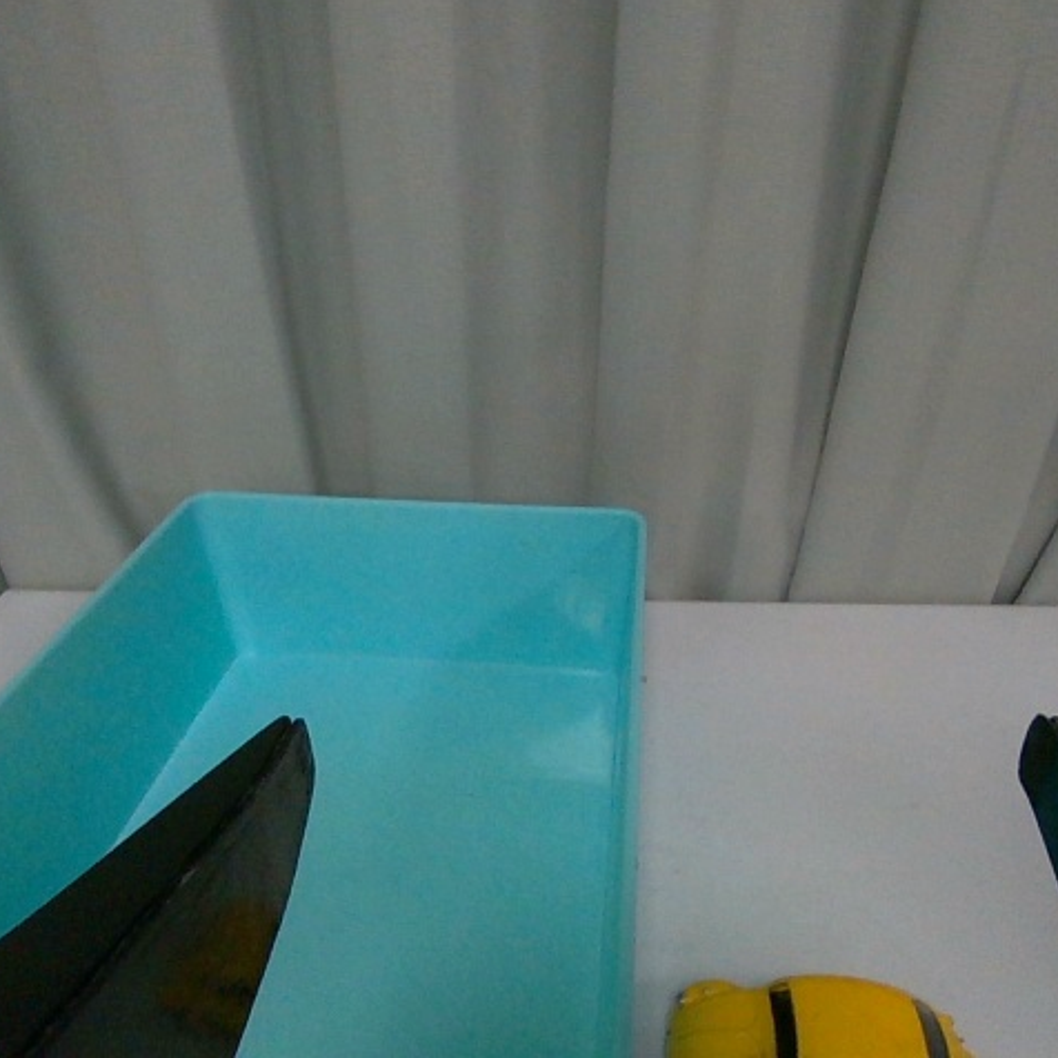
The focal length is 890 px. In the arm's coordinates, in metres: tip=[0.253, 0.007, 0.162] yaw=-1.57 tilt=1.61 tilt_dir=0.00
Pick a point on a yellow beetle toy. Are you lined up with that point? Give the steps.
Yellow beetle toy: at (810, 1021)
Where the gripper would land if lowered straight down: below the image
Offset right in the image ≈ 0.072 m
Offset up in the image ≈ 0.099 m
Image right, in the arm's axes = (cos(yaw), sin(yaw)) = (cos(-1.57), sin(-1.57)) = (0.001, -1.000)
Image up, in the arm's axes = (-sin(yaw), cos(yaw)) = (1.000, 0.001)
Move = offset right · image right + offset up · image up = 0.072 · (0.001, -1.000) + 0.099 · (1.000, 0.001) = (0.099, -0.072) m
Target = tip + move = (0.253, 0.007) + (0.099, -0.072) = (0.352, -0.065) m
Distance to move = √(0.099² + (-0.072)²) = 0.122 m
Lined up (within 0.02 m)? 0.122 ≥ 0.02, so no
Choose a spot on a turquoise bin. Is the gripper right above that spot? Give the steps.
Turquoise bin: at (432, 727)
Where the gripper would land if lowered straight down: below the image
Offset right in the image ≈ -0.076 m
Offset up in the image ≈ 0.283 m
Image right, in the arm's axes = (cos(yaw), sin(yaw)) = (cos(-1.57), sin(-1.57)) = (0.001, -1.000)
Image up, in the arm's axes = (-sin(yaw), cos(yaw)) = (1.000, 0.001)
Move = offset right · image right + offset up · image up = -0.076 · (0.001, -1.000) + 0.283 · (1.000, 0.001) = (0.283, 0.076) m
Target = tip + move = (0.253, 0.007) + (0.283, 0.076) = (0.536, 0.083) m
Distance to move = √(0.283² + 0.076²) = 0.293 m
Lined up (within 0.02 m)? 0.293 ≥ 0.02, so no
